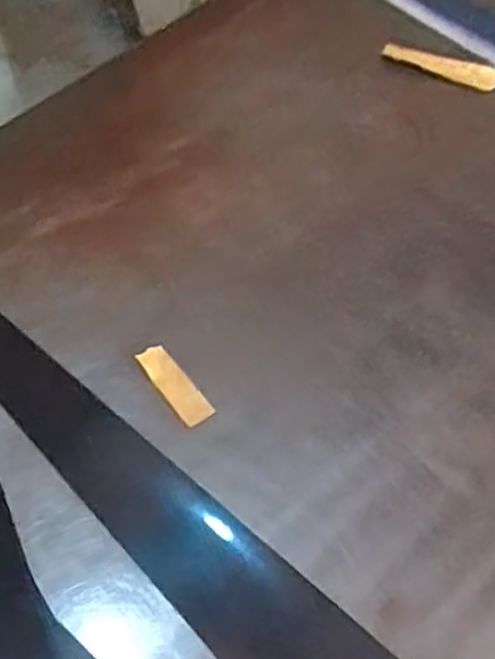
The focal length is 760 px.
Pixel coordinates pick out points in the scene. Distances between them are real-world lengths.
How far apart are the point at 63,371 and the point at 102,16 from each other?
1.893 metres

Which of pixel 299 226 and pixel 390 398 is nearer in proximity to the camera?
pixel 390 398

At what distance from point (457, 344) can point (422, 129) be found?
0.277m

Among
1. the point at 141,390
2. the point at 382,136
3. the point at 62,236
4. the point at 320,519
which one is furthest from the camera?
the point at 382,136

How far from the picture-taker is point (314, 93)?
907 millimetres

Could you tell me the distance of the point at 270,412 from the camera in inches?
24.76

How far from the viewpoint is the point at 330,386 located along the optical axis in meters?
0.645

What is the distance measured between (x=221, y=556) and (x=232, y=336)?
0.203 meters

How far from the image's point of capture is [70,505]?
56.6 cm

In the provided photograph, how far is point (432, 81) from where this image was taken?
91.2cm

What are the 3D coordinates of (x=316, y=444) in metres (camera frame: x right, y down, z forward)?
(0.055, 0.095, 0.613)

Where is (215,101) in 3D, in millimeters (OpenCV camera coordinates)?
(-39, -236, 876)

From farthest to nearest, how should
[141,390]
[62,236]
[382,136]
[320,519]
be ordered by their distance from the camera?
[382,136], [62,236], [141,390], [320,519]

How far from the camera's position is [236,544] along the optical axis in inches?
21.89

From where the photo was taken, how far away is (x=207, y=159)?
0.807 metres

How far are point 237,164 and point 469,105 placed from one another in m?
0.260

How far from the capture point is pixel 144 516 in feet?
1.848

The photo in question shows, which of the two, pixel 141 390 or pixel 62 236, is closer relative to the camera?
pixel 141 390

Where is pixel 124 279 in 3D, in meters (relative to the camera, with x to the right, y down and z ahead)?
(-0.114, -0.042, 0.704)

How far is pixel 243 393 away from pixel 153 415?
78 mm

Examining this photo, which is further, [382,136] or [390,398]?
[382,136]

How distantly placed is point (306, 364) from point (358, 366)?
0.144 feet

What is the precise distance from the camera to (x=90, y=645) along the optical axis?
500 millimetres
